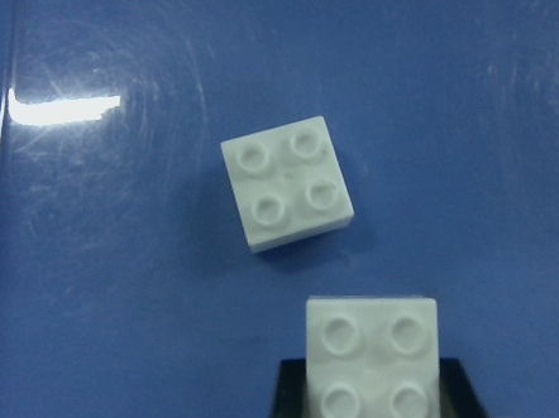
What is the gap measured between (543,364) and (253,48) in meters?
0.140

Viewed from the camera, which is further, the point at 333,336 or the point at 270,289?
the point at 270,289

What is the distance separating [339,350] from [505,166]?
0.094m

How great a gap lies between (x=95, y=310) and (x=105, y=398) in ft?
0.085

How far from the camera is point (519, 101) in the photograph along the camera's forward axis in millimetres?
195

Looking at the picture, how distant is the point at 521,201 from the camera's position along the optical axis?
0.189m

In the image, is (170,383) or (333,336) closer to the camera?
(333,336)

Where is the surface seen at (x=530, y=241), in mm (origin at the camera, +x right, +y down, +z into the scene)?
(82, 11, 186)

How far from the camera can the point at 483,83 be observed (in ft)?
0.644

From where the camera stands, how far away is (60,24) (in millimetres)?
201

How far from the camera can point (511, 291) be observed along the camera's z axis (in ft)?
0.601

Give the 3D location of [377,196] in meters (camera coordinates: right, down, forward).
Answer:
(0.032, -0.004, 0.189)

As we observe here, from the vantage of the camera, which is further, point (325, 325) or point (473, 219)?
point (473, 219)

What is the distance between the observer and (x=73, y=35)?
20.0 centimetres

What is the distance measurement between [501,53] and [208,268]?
12.5cm

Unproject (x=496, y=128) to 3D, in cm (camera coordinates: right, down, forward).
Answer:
(7.4, -2.8, 19.3)

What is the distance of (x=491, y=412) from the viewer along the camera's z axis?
0.580 ft

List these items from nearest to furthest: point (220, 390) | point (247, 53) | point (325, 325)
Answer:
point (325, 325) < point (220, 390) < point (247, 53)

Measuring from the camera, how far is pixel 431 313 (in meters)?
0.140

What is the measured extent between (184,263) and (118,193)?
0.101ft

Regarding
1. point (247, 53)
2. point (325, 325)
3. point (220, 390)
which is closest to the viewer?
point (325, 325)

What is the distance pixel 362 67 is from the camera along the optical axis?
0.198m
